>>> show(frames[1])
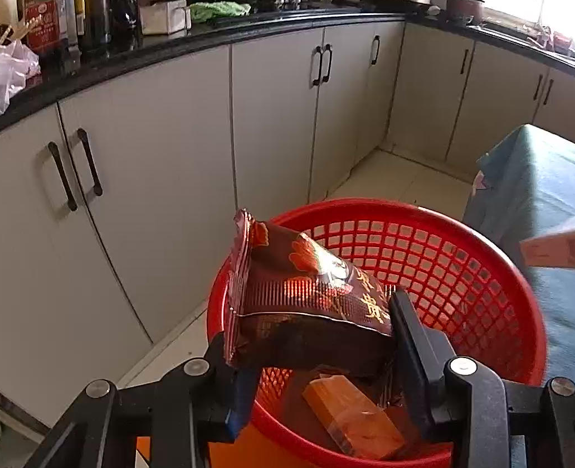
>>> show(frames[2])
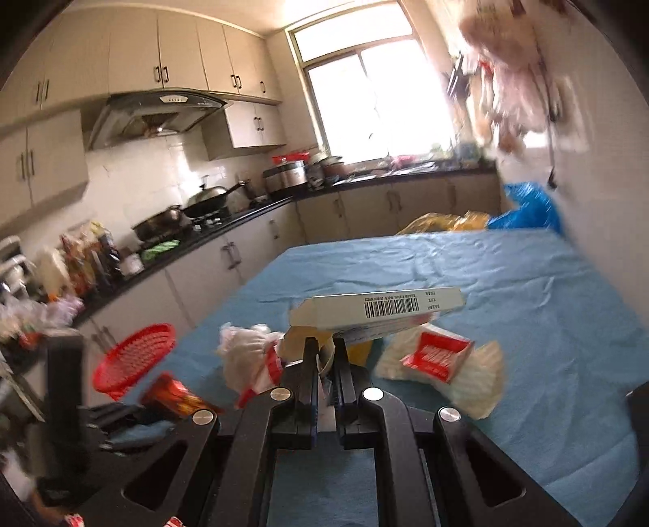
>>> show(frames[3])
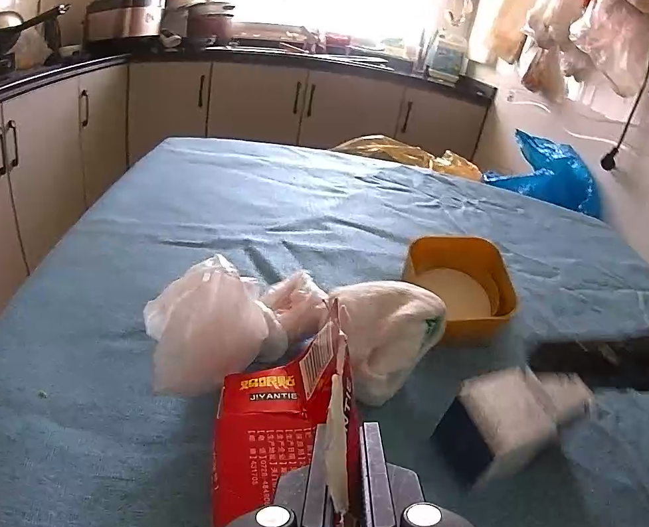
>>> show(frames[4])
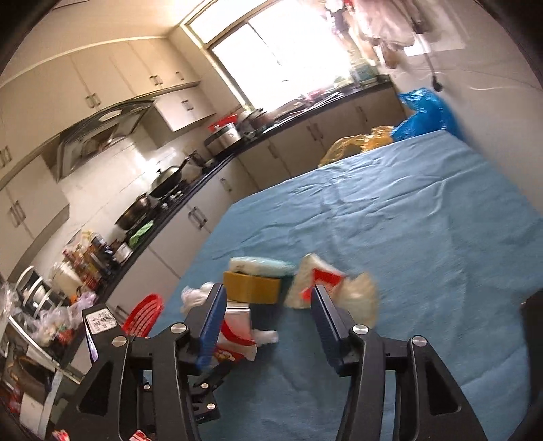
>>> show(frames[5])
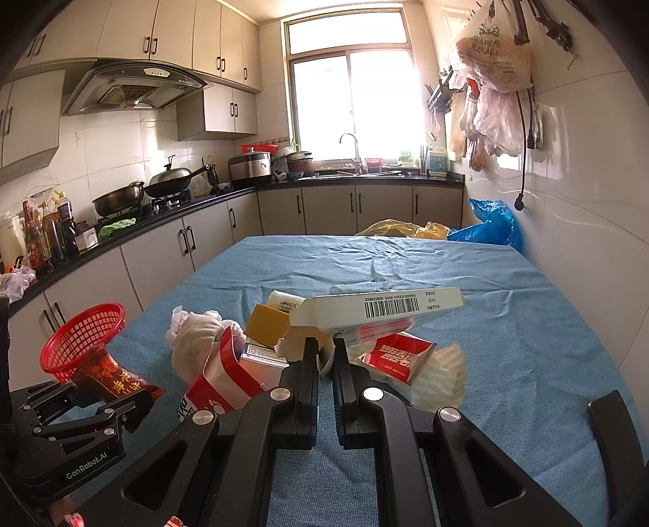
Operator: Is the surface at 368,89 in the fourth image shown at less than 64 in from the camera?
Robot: Yep.
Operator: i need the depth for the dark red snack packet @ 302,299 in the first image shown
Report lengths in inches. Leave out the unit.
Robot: 3.4
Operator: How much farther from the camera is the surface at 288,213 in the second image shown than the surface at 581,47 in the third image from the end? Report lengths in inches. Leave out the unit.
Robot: 41.8
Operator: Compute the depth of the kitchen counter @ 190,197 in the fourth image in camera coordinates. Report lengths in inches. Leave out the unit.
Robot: 50.5
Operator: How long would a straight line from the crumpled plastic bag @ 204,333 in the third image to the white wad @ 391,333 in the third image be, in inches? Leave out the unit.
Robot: 3.0
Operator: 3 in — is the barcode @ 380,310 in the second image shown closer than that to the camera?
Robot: Nope.
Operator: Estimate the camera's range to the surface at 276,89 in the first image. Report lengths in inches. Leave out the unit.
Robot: 33.3
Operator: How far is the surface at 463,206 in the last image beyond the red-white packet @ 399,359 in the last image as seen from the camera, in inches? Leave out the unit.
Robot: 44.3
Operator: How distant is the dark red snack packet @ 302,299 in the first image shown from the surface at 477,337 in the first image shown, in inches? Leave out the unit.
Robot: 7.7
